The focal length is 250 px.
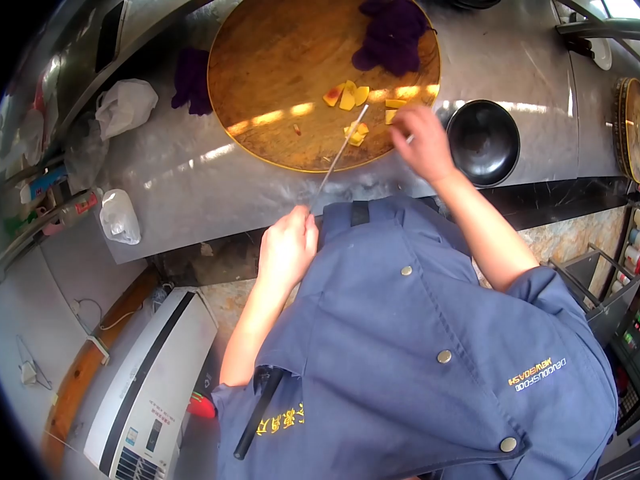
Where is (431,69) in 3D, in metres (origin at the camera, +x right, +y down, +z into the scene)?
(0.205, -0.338, 0.358)

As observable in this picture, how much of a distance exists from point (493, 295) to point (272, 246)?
0.286m

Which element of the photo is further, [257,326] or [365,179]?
[365,179]

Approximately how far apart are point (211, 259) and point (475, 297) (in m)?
1.847

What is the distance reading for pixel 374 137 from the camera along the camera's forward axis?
1.446 feet

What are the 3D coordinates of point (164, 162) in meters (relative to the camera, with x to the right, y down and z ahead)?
(-0.455, -0.220, 0.581)

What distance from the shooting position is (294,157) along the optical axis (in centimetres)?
47.4

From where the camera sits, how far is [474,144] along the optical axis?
47.0 cm

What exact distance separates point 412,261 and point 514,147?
0.477 meters

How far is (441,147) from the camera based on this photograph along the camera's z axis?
1.087ft

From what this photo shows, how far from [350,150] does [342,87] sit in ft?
0.422

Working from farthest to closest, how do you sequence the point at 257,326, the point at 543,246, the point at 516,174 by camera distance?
the point at 543,246 → the point at 516,174 → the point at 257,326

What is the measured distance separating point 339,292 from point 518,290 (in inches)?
9.58

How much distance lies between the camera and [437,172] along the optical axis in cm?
34.1

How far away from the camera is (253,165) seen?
0.561 metres

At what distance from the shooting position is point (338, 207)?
489mm

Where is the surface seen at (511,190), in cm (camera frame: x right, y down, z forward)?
(127.6, -34.8, 126.1)

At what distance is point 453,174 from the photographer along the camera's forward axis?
1.130 ft

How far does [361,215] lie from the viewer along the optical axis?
427 mm

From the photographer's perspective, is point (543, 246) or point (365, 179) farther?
point (543, 246)

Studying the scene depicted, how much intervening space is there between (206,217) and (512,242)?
711 millimetres

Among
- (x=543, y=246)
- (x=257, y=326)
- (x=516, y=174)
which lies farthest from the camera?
(x=543, y=246)
